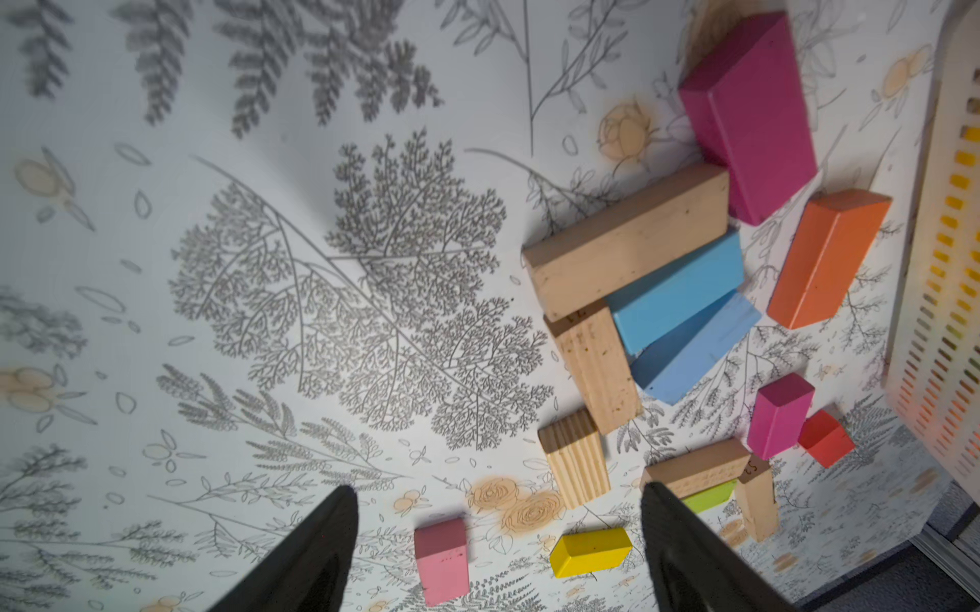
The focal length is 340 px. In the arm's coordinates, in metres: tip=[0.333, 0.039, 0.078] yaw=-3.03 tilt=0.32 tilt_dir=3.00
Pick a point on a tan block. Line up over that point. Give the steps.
Tan block: pixel (587, 336)
Where the gripper would land: (450, 356)
Gap right in the picture: about 0.053 m
Gap up in the picture: about 0.009 m
Picture right, in the arm's axes = (cos(yaw), sin(yaw)) = (cos(-3.03), sin(-3.03)) = (-0.994, -0.111)
Picture up, in the arm's axes = (-sin(yaw), cos(yaw)) = (0.111, -0.994)
Move = gap right * picture right + gap up * picture up = 0.053 * (-0.994, -0.111) + 0.009 * (0.111, -0.994) = (-0.052, -0.015) m
New position = tip + move = (0.333, 0.039) + (-0.052, -0.015) = (0.281, 0.024) m
Length of the move = sqrt((-0.052)^2 + (-0.015)^2) = 0.054 m
Lined up already (within 0.02 m)? 0.054 >= 0.02, so no
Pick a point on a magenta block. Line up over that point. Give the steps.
Magenta block: pixel (784, 400)
Where the gripper would land: (450, 356)
Gap right in the picture: about 0.202 m
Gap up in the picture: about -0.069 m
Picture right, in the arm's axes = (cos(yaw), sin(yaw)) = (cos(-3.03), sin(-3.03)) = (-0.994, -0.111)
Picture up, in the arm's axes = (-sin(yaw), cos(yaw)) = (0.111, -0.994)
Move = gap right * picture right + gap up * picture up = 0.202 * (-0.994, -0.111) + (-0.069) * (0.111, -0.994) = (-0.208, 0.046) m
New position = tip + move = (0.333, 0.039) + (-0.208, 0.046) = (0.125, 0.085) m
Length of the move = sqrt((-0.208)^2 + 0.046^2) = 0.213 m
Lined up already (within 0.02 m)? 0.213 >= 0.02, so no
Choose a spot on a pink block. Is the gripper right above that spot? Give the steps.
Pink block: pixel (743, 90)
Where the gripper would land: (450, 356)
Gap right in the picture: about 0.093 m
Gap up in the picture: about 0.089 m
Picture right, in the arm's axes = (cos(yaw), sin(yaw)) = (cos(-3.03), sin(-3.03)) = (-0.994, -0.111)
Picture up, in the arm's axes = (-sin(yaw), cos(yaw)) = (0.111, -0.994)
Move = gap right * picture right + gap up * picture up = 0.093 * (-0.994, -0.111) + 0.089 * (0.111, -0.994) = (-0.083, -0.099) m
New position = tip + move = (0.333, 0.039) + (-0.083, -0.099) = (0.250, -0.060) m
Length of the move = sqrt((-0.083)^2 + (-0.099)^2) = 0.129 m
Lined up (within 0.02 m)? 0.129 >= 0.02, so no
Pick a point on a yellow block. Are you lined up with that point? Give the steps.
Yellow block: pixel (593, 551)
Where the gripper would land: (450, 356)
Gap right in the picture: about 0.087 m
Gap up in the picture: about -0.181 m
Picture right, in the arm's axes = (cos(yaw), sin(yaw)) = (cos(-3.03), sin(-3.03)) = (-0.994, -0.111)
Picture up, in the arm's axes = (-sin(yaw), cos(yaw)) = (0.111, -0.994)
Move = gap right * picture right + gap up * picture up = 0.087 * (-0.994, -0.111) + (-0.181) * (0.111, -0.994) = (-0.107, 0.170) m
New position = tip + move = (0.333, 0.039) + (-0.107, 0.170) = (0.226, 0.209) m
Length of the move = sqrt((-0.107)^2 + 0.170^2) = 0.201 m
Lined up (within 0.02 m)? 0.201 >= 0.02, so no
